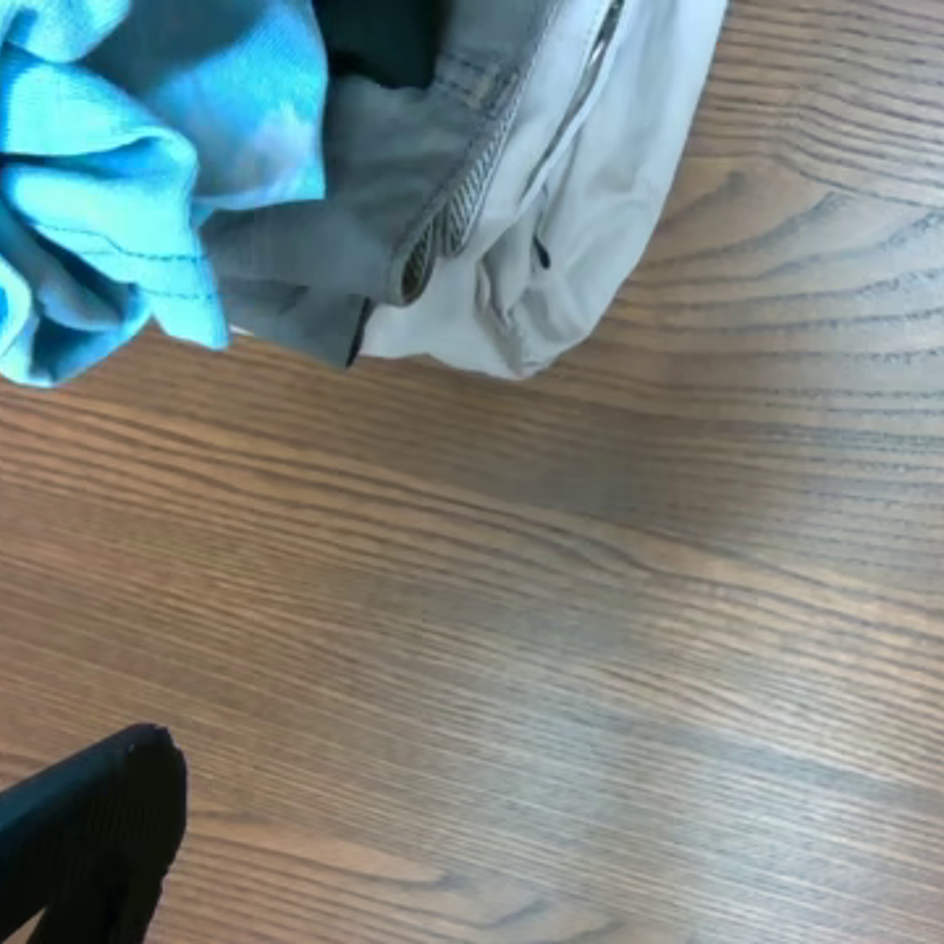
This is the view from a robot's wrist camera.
The remaining forward travel before the fingers are even with the cloth near (3,142) is 6.8 cm.
Reaching the black fabric garment near (384,48) means the fingers travel 4.1 cm left, 7.4 cm up and 11.9 cm forward.
Before approaching the cloth near (3,142), the arm must first move 9.0 cm left and 6.1 cm up.
